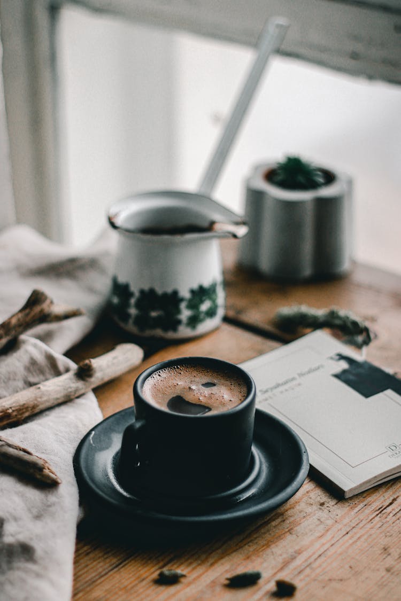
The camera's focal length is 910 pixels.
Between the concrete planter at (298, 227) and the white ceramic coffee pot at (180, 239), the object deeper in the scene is the concrete planter.
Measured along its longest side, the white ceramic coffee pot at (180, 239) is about 23.3 cm.
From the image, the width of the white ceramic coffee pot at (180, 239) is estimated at 7.9 cm.
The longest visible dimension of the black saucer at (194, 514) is 11.5 cm.
